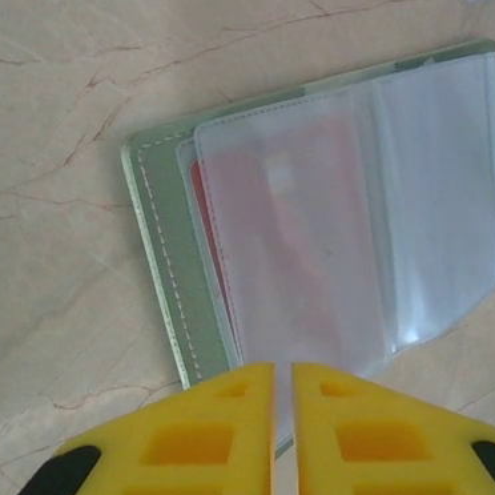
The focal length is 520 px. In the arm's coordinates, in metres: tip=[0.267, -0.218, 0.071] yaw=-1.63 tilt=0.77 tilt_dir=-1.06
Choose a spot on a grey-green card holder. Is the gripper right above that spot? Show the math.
Grey-green card holder: at (341, 230)
Where the gripper would land: (158, 321)
Offset right in the picture ~ 0.057 m
Offset up in the picture ~ 0.018 m
Picture right, in the arm's axes = (cos(yaw), sin(yaw)) = (cos(-1.63), sin(-1.63)) = (-0.059, -0.998)
Picture up, in the arm's axes = (-sin(yaw), cos(yaw)) = (0.998, -0.059)
Move = offset right * picture right + offset up * picture up = 0.057 * (-0.059, -0.998) + 0.018 * (0.998, -0.059) = (0.015, -0.058) m
Goal = tip + move = (0.267, -0.218) + (0.015, -0.058) = (0.282, -0.276) m
Length of the move = sqrt(0.015**2 + (-0.058)**2) = 0.060 m
Lined up (within 0.02 m)? 0.060 >= 0.02, so no
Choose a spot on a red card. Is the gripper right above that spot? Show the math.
Red card: at (268, 230)
Where the gripper would land: (158, 321)
Offset right in the picture ~ 0.029 m
Offset up in the picture ~ 0.022 m
Picture right, in the arm's axes = (cos(yaw), sin(yaw)) = (cos(-1.63), sin(-1.63)) = (-0.059, -0.998)
Picture up, in the arm's axes = (-sin(yaw), cos(yaw)) = (0.998, -0.059)
Move = offset right * picture right + offset up * picture up = 0.029 * (-0.059, -0.998) + 0.022 * (0.998, -0.059) = (0.020, -0.030) m
Goal = tip + move = (0.267, -0.218) + (0.020, -0.030) = (0.287, -0.248) m
Length of the move = sqrt(0.020**2 + (-0.030)**2) = 0.036 m
Lined up (within 0.02 m)? 0.036 >= 0.02, so no
